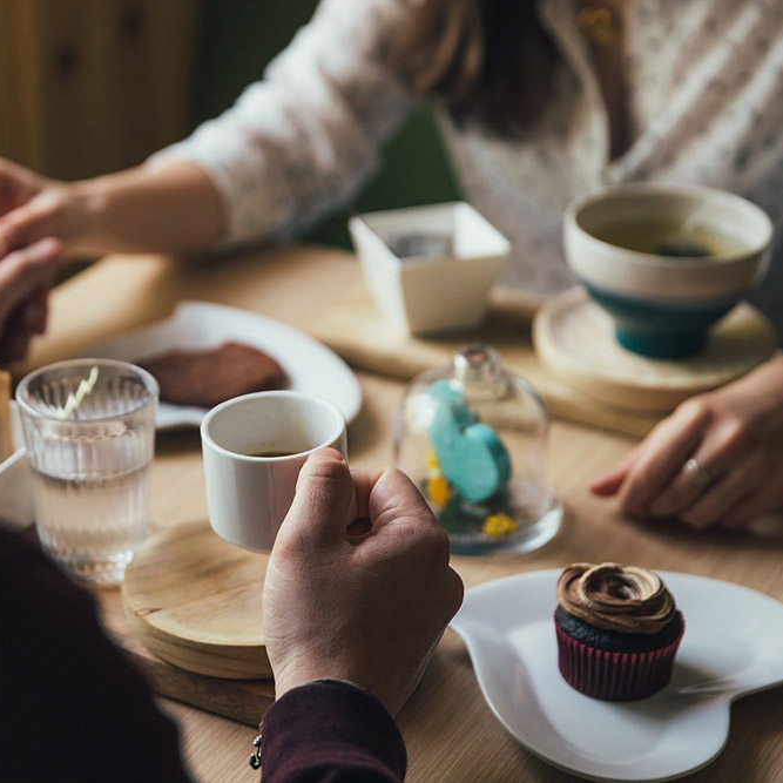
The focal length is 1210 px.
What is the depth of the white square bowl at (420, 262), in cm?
130.1
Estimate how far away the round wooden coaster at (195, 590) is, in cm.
87.0
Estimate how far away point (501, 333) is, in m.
1.279
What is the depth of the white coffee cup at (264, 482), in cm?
85.9
